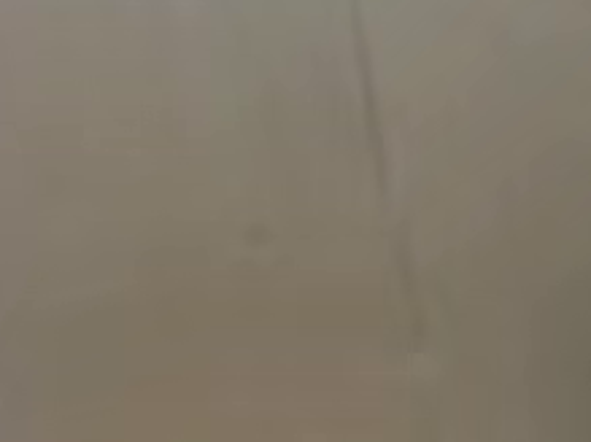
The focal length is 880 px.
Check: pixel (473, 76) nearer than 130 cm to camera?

yes

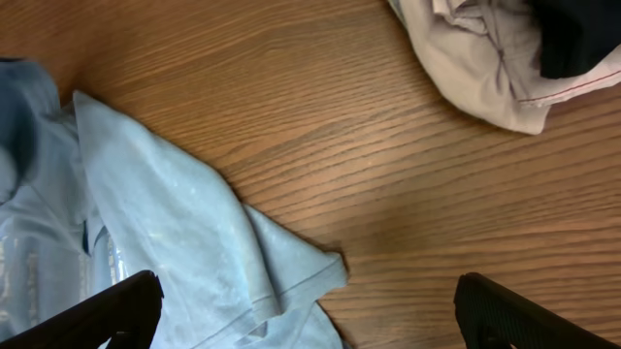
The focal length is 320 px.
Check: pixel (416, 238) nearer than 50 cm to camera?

yes

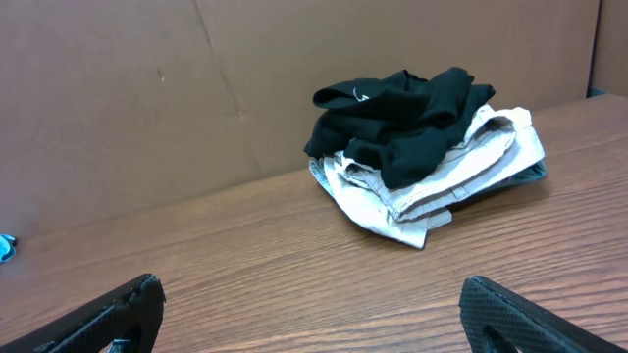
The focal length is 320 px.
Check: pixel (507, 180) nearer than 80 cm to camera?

yes

